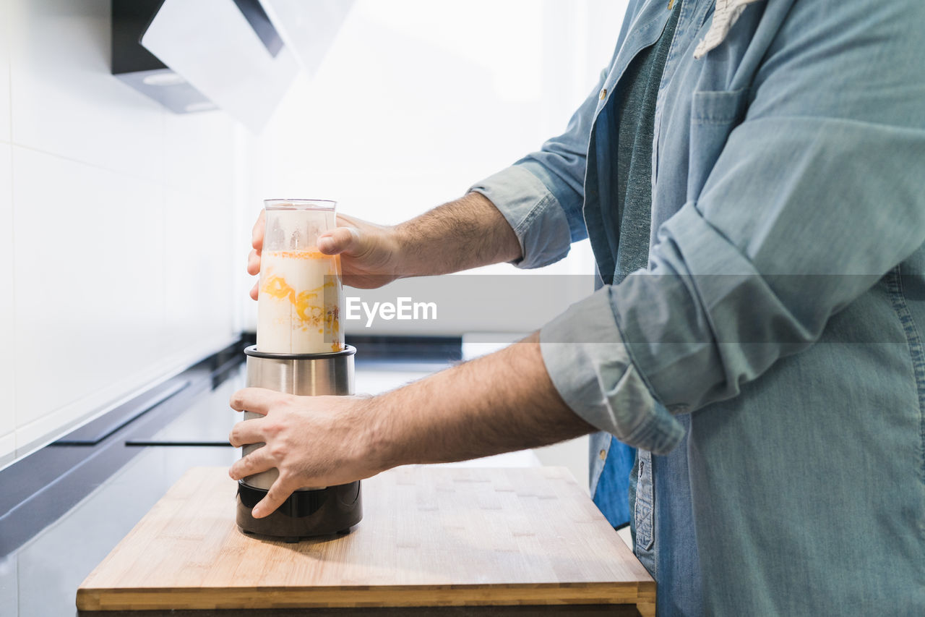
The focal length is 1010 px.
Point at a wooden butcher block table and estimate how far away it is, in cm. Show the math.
Pixel: (382, 554)
Edges: (100, 563), (627, 550)
Apparent size = √((627 − 100)² + (563 − 550)²) = 527 px
Physical size ≈ 52.7 cm
Depth = focal length × physical size / apparent size = 1010 × 52.7 / 527 = 101.0 cm
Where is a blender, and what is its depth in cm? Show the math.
Pixel: (298, 360)
Edges: (295, 541), (298, 200)
Apparent size = √((298 − 295)² + (541 − 200)²) = 341 px
Physical size ≈ 35.7 cm
Depth = focal length × physical size / apparent size = 1010 × 35.7 / 341 = 105.7 cm
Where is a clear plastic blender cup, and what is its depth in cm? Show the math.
Pixel: (298, 281)
Edges: (298, 200), (300, 353)
Apparent size = √((300 − 298)² + (353 − 200)²) = 153 px
Physical size ≈ 16.2 cm
Depth = focal length × physical size / apparent size = 1010 × 16.2 / 153 = 106.9 cm
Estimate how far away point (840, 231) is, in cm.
82.8
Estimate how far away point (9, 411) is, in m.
1.236
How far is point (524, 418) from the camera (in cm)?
89.4
